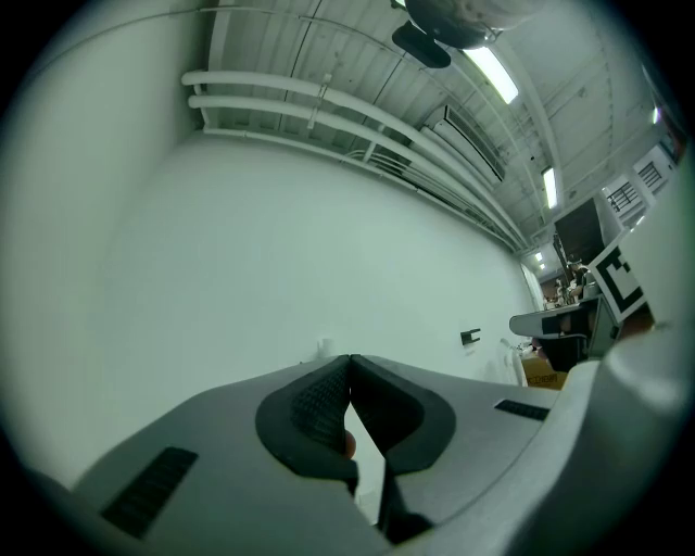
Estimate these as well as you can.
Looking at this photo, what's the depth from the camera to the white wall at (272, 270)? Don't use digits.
seventy-one centimetres

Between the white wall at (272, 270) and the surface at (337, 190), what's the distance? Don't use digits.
seventy-nine centimetres

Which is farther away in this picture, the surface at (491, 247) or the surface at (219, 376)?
the surface at (491, 247)

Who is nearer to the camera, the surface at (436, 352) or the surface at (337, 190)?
the surface at (436, 352)

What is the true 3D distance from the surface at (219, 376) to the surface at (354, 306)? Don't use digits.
sixty-five centimetres

